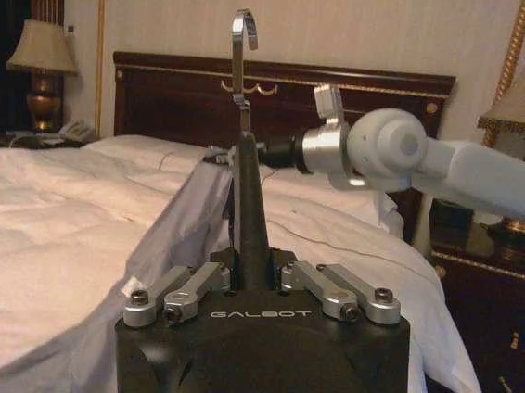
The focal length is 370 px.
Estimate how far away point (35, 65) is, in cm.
232.9
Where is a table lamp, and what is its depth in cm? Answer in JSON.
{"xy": [41, 54], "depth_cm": 234.9}
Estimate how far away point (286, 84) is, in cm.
192.7
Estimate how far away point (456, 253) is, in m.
1.251
